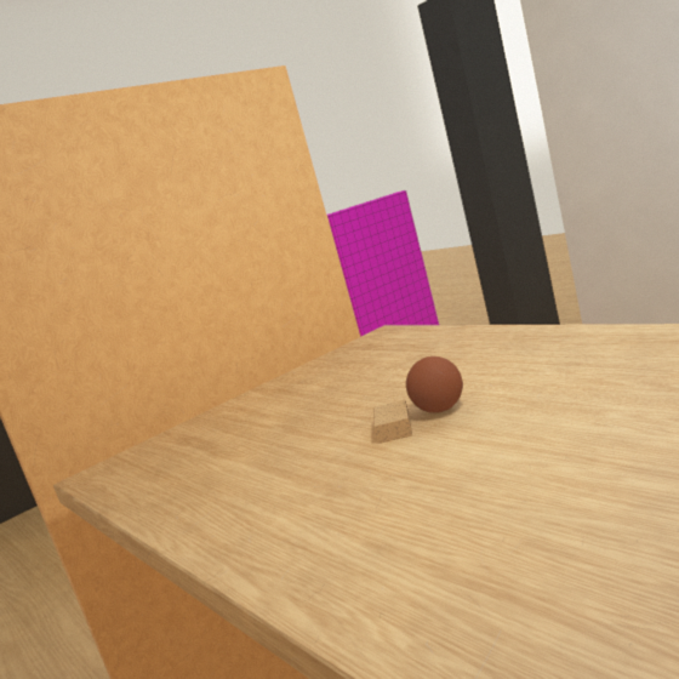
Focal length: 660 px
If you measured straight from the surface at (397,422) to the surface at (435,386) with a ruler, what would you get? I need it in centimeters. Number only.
6.1
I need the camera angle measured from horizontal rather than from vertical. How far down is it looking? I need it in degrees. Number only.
13
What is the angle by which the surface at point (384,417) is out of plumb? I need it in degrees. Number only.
88
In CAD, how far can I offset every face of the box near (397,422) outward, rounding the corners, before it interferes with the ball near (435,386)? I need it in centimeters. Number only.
0.6
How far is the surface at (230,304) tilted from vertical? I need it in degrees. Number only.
0
